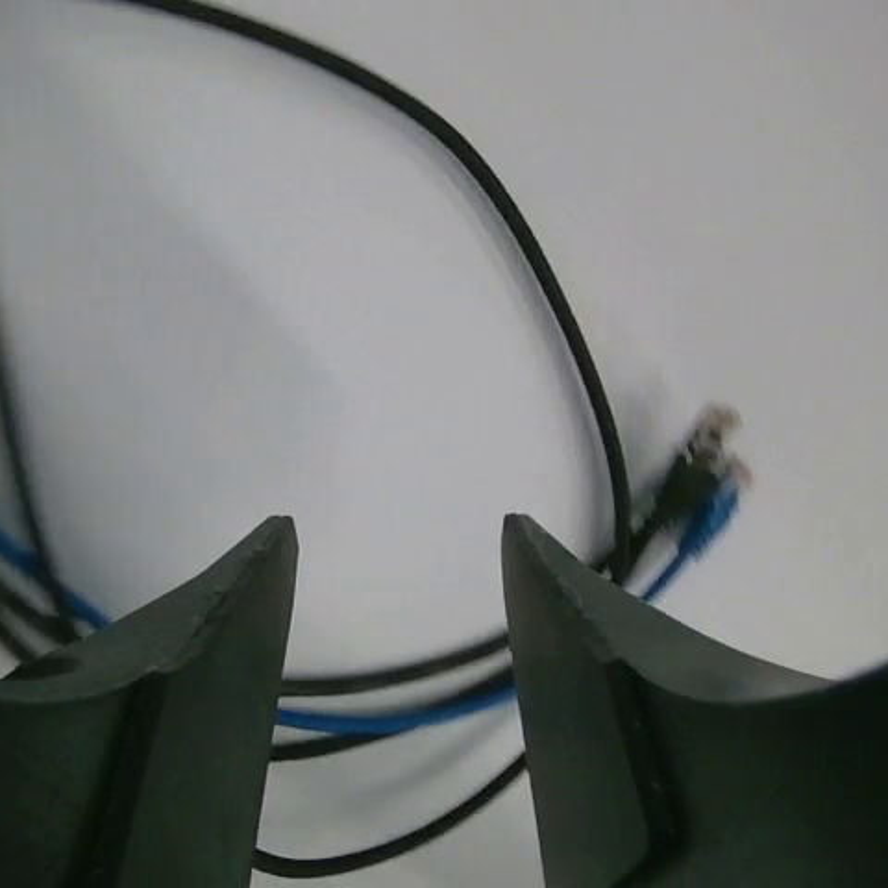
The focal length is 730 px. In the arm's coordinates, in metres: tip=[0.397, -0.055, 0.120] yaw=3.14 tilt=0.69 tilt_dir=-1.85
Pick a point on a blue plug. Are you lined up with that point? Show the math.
Blue plug: pixel (711, 524)
Spot straight below the gripper: (334, 432)
Error right in the image ≈ 0.150 m
Error up in the image ≈ -0.045 m
Image right, in the arm's axes = (cos(yaw), sin(yaw)) = (cos(3.14), sin(3.14)) = (-1.000, 0.002)
Image up, in the arm's axes = (-sin(yaw), cos(yaw)) = (-0.002, -1.000)
Move = error right × image right + error up × image up = 0.150 × (-1.000, 0.002) + (-0.045) × (-0.002, -1.000) = (-0.150, 0.045) m
Goal = tip + move = (0.397, -0.055) + (-0.150, 0.045) = (0.247, -0.010) m
Distance to move = √((-0.150)² + 0.045²) = 0.157 m
Lined up (within 0.02 m)? 0.157 ≥ 0.02, so no
